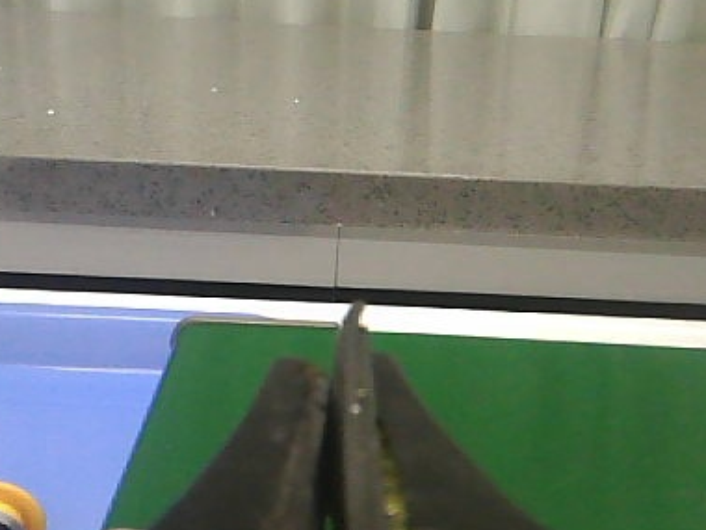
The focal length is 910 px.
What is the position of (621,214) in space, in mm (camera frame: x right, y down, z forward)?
(178, -34, 613)

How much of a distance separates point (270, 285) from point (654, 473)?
331 millimetres

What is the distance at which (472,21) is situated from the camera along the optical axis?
1140mm

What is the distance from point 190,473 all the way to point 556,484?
0.440 feet

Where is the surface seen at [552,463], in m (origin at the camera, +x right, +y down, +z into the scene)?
(0.076, 0.075, 0.356)

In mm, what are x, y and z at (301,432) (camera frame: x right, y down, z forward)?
(-5, 16, 92)

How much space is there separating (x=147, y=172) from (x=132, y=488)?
299 mm

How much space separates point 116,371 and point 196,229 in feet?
0.41

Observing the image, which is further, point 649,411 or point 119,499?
point 649,411

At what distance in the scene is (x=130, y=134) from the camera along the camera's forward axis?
641 millimetres

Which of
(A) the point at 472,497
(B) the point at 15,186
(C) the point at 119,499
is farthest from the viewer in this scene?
(B) the point at 15,186

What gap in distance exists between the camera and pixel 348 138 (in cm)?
67.0

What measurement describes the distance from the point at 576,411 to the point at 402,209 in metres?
0.25

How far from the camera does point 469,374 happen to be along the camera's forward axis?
0.41m

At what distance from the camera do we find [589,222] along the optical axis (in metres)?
0.61

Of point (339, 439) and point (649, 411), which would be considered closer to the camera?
point (339, 439)

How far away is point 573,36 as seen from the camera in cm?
114.5

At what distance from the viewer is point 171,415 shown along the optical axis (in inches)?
14.70

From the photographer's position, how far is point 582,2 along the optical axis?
110.4cm

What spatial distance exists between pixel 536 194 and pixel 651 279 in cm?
10.3

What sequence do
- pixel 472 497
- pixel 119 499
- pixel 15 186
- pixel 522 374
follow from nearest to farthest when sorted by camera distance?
pixel 472 497 → pixel 119 499 → pixel 522 374 → pixel 15 186

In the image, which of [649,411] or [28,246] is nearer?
[649,411]

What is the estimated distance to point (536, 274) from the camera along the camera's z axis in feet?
2.07
